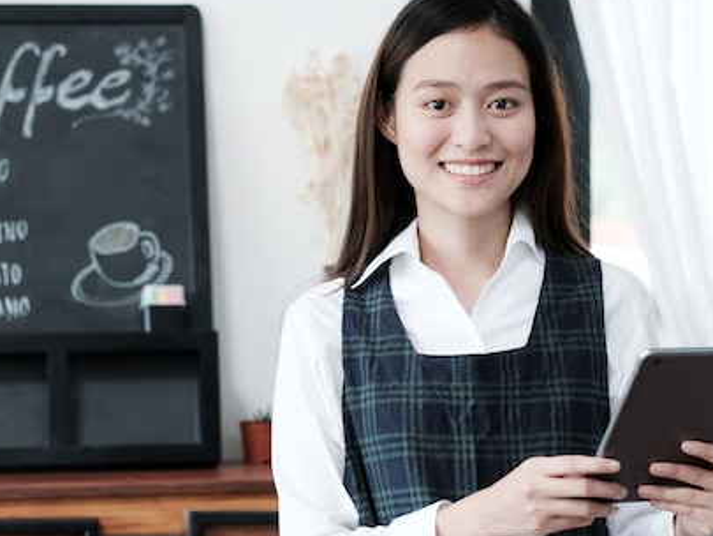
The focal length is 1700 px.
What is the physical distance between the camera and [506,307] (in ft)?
5.43

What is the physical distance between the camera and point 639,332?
1.64m

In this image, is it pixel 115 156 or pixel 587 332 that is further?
pixel 115 156

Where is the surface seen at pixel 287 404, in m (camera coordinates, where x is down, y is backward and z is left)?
(0.13, -1.63, 0.07)

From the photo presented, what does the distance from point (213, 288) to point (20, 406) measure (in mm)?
486

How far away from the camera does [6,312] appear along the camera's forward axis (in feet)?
11.7

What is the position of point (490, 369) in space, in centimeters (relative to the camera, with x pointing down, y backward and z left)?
(10, -161, -13)

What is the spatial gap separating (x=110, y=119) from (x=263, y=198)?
37 centimetres

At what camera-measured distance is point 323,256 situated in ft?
12.0

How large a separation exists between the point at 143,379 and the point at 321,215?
1.69ft

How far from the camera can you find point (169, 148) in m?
3.64

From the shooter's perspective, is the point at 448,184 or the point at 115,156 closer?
the point at 448,184

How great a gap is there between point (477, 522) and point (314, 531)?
19cm

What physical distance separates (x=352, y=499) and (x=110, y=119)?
2.16 metres

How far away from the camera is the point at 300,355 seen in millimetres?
1642

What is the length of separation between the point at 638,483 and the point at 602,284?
0.80 feet

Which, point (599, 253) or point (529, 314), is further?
point (599, 253)

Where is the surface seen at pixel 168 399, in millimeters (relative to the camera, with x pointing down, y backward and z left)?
(277, -3585, 398)

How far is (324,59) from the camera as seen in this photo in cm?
368

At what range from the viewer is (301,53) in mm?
3689

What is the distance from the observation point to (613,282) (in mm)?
1661
